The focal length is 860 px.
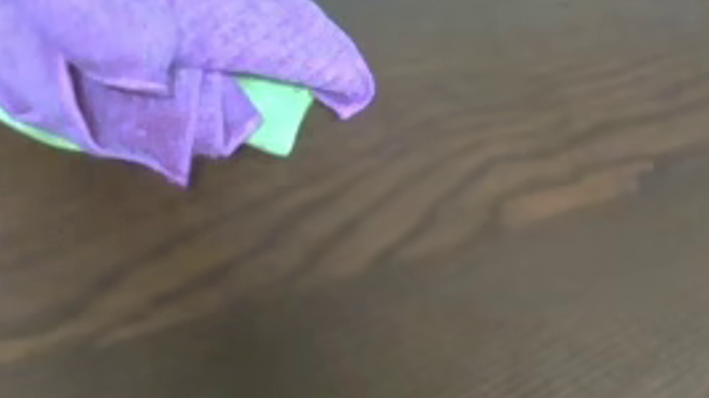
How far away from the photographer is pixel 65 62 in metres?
0.371

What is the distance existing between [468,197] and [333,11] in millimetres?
152

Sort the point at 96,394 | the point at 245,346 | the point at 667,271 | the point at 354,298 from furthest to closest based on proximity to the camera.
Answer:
the point at 667,271 > the point at 354,298 > the point at 245,346 > the point at 96,394

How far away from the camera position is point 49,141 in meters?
0.429

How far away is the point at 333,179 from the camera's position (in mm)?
460

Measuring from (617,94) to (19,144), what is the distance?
361 mm

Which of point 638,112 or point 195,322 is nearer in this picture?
point 195,322

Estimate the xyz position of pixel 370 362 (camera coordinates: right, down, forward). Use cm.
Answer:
(0.7, 7.6, 39.8)

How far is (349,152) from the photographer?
475mm

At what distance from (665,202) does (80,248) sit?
32.9 centimetres

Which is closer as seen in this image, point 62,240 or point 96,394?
point 96,394

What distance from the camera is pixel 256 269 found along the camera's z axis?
41.4cm

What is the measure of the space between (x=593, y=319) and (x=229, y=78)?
222mm

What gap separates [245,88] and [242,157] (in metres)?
0.036

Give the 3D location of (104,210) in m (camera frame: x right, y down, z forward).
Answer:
(-0.121, 0.006, 0.413)

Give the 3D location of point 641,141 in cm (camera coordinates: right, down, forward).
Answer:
(17.3, -3.4, 53.9)

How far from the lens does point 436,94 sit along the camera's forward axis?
1.708 feet

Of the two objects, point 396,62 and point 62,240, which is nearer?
point 62,240

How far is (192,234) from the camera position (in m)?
0.417

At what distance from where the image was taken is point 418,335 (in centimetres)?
41.3

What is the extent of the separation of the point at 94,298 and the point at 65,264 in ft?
0.076

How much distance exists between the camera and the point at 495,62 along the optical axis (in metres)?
0.551

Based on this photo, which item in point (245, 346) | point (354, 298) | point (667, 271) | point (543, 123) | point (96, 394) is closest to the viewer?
point (96, 394)
